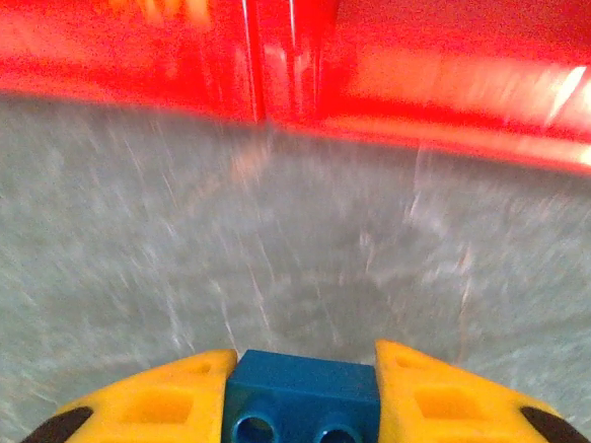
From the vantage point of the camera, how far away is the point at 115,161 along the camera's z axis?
15.8 centimetres

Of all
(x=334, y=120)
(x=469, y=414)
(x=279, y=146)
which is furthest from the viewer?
(x=279, y=146)

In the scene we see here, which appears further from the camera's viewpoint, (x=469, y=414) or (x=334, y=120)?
(x=334, y=120)

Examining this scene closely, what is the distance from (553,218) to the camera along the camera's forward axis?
129 millimetres

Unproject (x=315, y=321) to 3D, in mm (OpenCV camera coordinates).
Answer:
(7, 36, 143)

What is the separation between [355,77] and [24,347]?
0.549ft

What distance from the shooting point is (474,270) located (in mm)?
133

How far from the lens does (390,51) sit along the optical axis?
93 millimetres

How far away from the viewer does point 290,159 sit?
0.146 m

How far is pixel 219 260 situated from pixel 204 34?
0.261ft

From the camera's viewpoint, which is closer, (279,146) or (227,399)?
(227,399)

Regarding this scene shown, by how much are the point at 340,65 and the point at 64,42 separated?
3.28 inches

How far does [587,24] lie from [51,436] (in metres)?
0.175

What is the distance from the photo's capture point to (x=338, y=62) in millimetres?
97

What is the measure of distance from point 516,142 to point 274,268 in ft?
0.288

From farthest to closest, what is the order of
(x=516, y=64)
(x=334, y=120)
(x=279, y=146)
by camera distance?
(x=279, y=146) → (x=334, y=120) → (x=516, y=64)

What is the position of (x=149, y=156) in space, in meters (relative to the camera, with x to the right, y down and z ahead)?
(-0.057, -0.025, 0.156)

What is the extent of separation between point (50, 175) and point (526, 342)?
19.1 cm

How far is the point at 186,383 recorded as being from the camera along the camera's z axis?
7.2 cm

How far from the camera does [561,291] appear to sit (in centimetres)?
12.8

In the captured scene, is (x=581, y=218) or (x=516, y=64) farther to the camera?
(x=581, y=218)

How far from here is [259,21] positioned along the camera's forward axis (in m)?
0.092

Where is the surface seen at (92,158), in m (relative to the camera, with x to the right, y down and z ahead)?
(-0.082, -0.025, 0.160)
